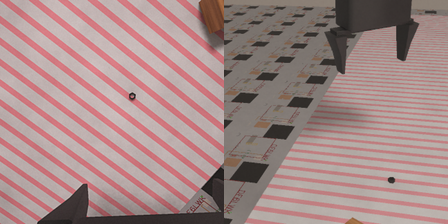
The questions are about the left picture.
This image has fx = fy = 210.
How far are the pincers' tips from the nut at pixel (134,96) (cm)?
17.3
